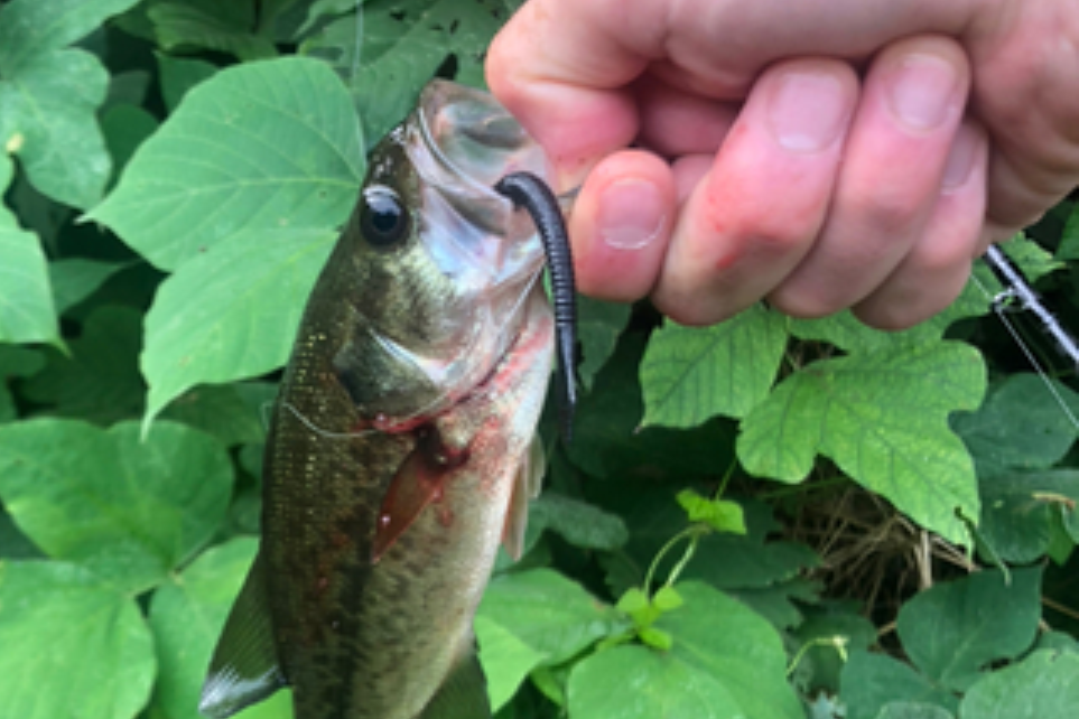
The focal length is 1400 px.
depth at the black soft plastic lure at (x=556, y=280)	0.30 metres
